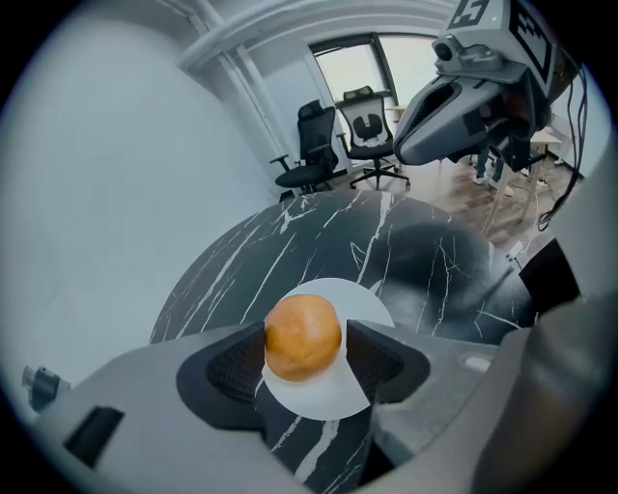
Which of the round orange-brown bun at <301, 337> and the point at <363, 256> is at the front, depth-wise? the round orange-brown bun at <301, 337>
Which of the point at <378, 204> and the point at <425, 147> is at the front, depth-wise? the point at <425, 147>
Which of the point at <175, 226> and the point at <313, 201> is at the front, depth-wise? the point at <313, 201>
